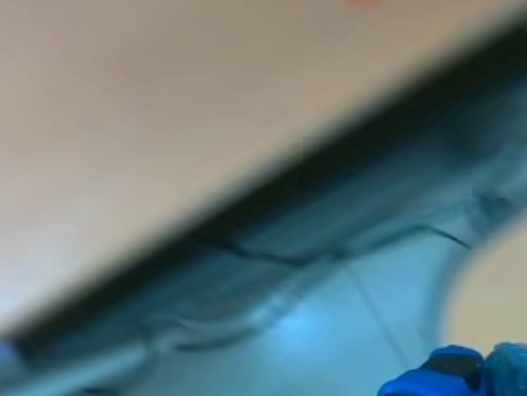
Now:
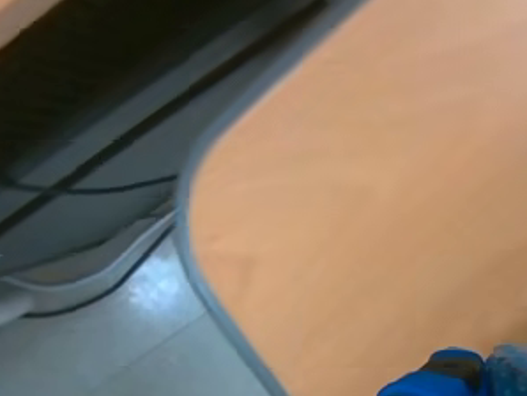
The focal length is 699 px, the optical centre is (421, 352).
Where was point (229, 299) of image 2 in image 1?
hidden
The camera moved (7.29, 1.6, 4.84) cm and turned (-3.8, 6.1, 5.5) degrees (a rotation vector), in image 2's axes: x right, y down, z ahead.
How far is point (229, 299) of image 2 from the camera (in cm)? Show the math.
In image 1: hidden, so can't triangulate
Depth: about 30.0 cm
